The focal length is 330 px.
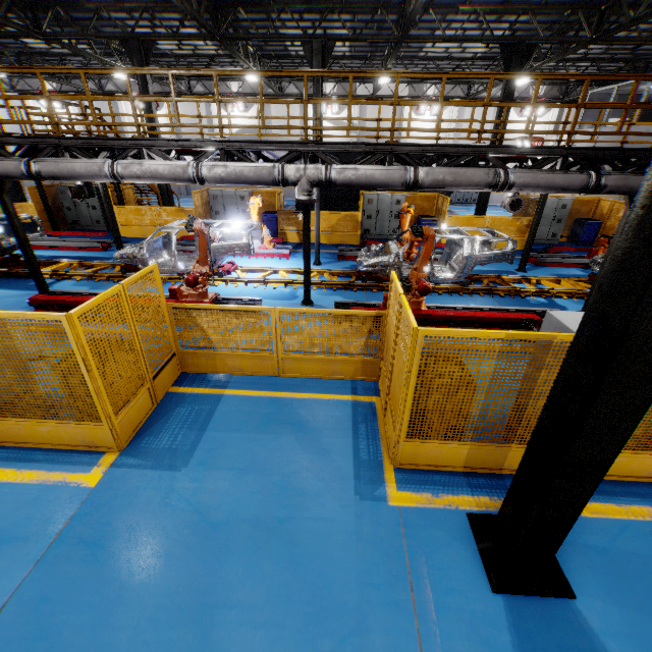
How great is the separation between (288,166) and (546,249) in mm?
12887

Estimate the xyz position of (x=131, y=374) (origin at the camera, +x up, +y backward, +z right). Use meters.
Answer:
(-0.74, -5.02, -2.99)

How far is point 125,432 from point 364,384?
159 inches

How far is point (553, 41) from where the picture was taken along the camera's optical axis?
13078mm

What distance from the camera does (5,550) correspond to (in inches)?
142

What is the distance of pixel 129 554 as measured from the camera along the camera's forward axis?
3598 millimetres

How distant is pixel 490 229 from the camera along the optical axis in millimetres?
10875

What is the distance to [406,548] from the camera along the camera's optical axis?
12.2 ft

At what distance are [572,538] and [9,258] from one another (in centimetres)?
1700

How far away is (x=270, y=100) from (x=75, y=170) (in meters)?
4.86

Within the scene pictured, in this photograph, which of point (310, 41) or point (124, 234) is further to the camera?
point (124, 234)

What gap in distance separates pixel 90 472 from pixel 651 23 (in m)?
24.9

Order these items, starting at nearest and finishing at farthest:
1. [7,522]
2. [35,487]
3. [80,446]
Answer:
[7,522] → [35,487] → [80,446]

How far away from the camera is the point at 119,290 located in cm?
464

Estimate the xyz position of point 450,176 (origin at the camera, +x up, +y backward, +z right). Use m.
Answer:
(3.36, -7.33, 2.81)

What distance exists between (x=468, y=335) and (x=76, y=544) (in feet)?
16.3

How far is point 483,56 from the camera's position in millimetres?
19281

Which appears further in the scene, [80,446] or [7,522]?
[80,446]

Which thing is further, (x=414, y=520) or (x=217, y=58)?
(x=217, y=58)

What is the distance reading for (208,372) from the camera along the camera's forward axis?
6547 mm

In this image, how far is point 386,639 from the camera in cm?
301

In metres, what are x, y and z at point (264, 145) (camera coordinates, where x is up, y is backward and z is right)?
(4.28, -7.72, -1.46)

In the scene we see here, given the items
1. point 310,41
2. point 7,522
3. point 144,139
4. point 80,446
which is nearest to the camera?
point 7,522
